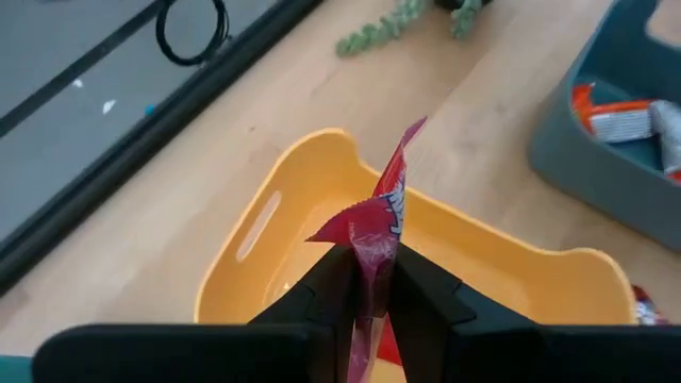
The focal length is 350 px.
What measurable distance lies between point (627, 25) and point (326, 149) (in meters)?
0.257

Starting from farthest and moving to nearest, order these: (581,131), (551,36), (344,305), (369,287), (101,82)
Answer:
(101,82)
(551,36)
(581,131)
(369,287)
(344,305)

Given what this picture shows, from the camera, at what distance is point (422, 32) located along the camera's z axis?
1.087ft

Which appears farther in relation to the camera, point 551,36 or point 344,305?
point 551,36

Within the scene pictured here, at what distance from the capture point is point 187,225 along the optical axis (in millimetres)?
268

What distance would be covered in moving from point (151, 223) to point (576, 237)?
1.081 feet

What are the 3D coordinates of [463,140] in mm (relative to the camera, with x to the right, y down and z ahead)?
(102, -46, 292)

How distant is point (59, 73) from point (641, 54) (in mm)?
1747

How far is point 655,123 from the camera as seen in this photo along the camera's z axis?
274 millimetres

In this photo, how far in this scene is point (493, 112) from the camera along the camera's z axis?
11.87 inches

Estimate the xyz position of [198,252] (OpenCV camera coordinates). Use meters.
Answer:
(-0.110, 0.043, 0.261)

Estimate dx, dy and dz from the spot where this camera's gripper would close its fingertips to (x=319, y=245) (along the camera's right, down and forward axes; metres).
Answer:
(-0.028, 0.018, 0.146)

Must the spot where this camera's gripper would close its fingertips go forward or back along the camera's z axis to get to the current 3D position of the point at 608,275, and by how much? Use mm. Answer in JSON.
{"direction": "forward", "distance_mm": 71}

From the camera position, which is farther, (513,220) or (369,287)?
(513,220)

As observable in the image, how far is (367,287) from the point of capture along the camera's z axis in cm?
8.8

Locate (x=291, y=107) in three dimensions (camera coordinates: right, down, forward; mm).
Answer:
(-46, -77, 303)

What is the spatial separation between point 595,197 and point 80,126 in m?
1.487

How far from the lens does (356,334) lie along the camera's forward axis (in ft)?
0.307

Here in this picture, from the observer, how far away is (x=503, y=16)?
338mm

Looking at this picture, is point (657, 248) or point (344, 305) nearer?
point (344, 305)

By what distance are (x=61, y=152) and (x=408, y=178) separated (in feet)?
4.440

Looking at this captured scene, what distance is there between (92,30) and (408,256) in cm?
179.6

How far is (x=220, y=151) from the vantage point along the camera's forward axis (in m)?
0.289

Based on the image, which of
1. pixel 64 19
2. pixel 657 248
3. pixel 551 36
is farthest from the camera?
pixel 64 19

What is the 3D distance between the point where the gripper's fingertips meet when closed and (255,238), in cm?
11.5

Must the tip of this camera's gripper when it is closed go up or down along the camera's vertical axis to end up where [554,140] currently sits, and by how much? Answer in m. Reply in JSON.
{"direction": "up", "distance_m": 0.057}

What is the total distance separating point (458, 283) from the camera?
7.3cm
